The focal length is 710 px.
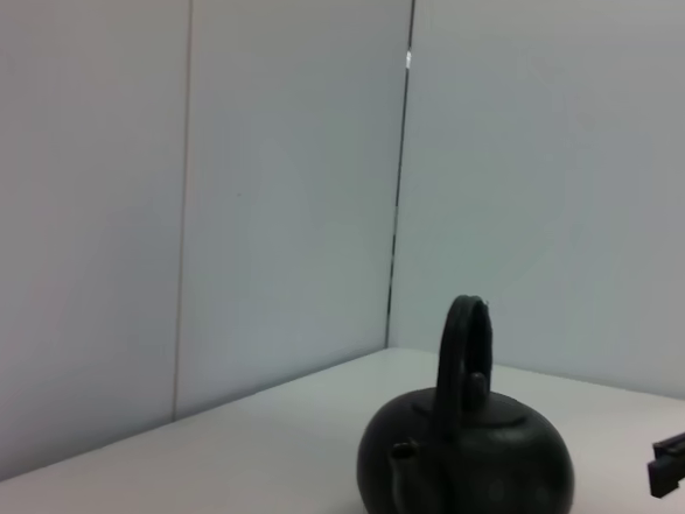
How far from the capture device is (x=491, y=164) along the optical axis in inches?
36.21

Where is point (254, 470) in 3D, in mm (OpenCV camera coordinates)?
(-68, 166, 550)

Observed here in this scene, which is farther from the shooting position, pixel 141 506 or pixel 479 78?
pixel 479 78

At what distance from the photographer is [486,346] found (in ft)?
1.57

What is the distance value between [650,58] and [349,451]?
56.2 cm

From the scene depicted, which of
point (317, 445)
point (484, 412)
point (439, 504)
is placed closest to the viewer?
point (439, 504)

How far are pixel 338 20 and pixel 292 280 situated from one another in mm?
301

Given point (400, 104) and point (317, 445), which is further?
point (400, 104)

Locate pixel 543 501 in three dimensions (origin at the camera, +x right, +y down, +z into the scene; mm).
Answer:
(113, 138, 405)

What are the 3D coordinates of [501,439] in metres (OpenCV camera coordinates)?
(0.091, 0.105, 0.410)

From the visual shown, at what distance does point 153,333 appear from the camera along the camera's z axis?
631mm

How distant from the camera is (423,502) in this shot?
376 mm

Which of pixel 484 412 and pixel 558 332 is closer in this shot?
pixel 484 412

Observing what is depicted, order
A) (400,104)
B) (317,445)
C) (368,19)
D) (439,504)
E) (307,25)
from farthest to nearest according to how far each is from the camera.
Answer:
(400,104), (368,19), (307,25), (317,445), (439,504)

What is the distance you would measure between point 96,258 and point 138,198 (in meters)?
0.06

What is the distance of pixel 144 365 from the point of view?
0.63m

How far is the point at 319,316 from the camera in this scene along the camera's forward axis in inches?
33.62

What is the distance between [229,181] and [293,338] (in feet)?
0.71

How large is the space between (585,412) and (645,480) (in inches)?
7.11

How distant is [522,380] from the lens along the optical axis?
0.87 m

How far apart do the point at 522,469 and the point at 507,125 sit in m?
0.59

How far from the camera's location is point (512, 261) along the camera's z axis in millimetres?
917

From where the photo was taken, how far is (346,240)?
2.898 ft
